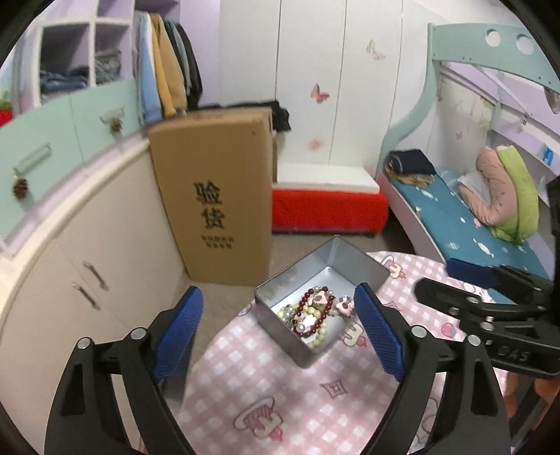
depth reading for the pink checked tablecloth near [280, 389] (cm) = 19.4
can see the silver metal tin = yes
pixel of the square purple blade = not in view
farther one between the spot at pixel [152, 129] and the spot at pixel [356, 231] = spot at pixel [356, 231]
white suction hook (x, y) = white suction hook not visible
